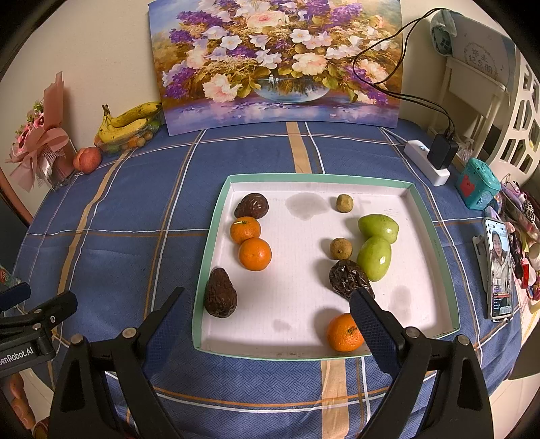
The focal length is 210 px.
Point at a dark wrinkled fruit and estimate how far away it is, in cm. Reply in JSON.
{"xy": [251, 206], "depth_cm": 25.1}
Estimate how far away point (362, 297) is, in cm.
9.2
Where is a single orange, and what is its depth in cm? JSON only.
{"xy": [344, 333], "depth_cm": 15.8}
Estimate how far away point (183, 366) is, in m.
0.170
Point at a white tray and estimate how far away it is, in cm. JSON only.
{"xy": [435, 324], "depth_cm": 17.1}
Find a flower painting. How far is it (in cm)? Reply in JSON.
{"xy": [277, 64], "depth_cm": 33.2}
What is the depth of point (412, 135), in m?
0.409
